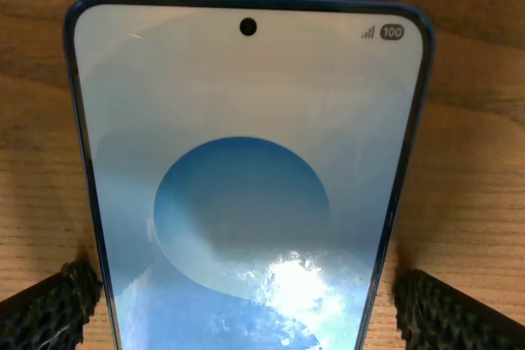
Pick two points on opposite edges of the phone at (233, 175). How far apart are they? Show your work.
True span ≈ 7.5 cm
Edges: (87, 175), (403, 175)
Span in the image = 403 - 87 = 316 px
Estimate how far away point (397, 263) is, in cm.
9.4
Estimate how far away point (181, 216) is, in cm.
7.9
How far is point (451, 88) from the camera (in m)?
0.075
